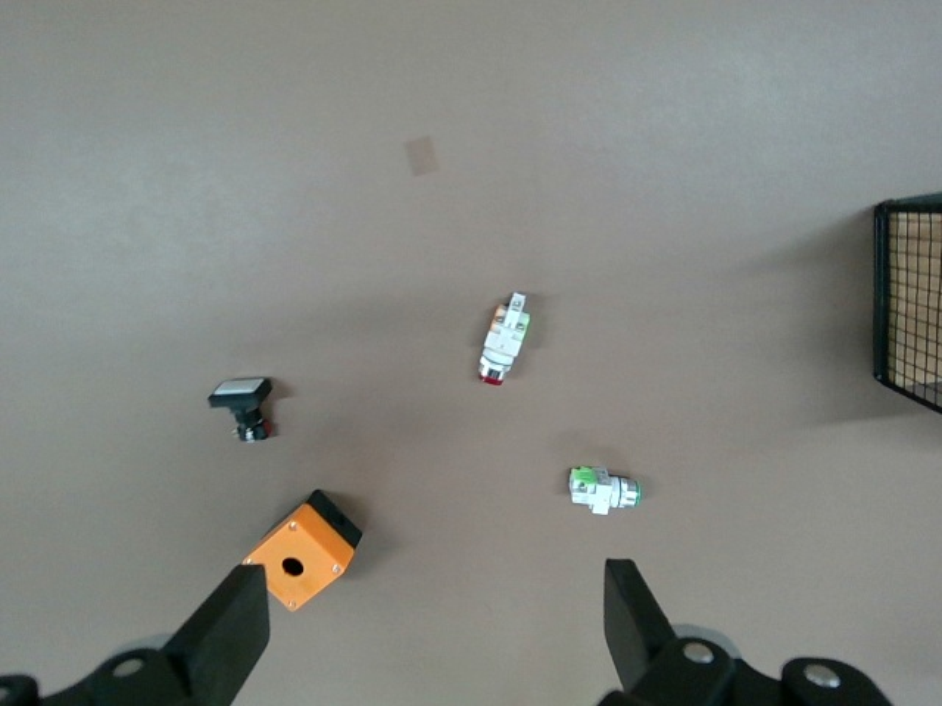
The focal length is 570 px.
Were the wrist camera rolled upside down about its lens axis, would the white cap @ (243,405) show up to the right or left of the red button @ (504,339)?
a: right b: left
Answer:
a
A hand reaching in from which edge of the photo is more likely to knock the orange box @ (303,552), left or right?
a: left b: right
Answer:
a
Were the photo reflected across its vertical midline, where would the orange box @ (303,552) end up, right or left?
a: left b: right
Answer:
b
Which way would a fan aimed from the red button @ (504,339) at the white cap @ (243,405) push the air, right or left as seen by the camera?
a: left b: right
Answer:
a
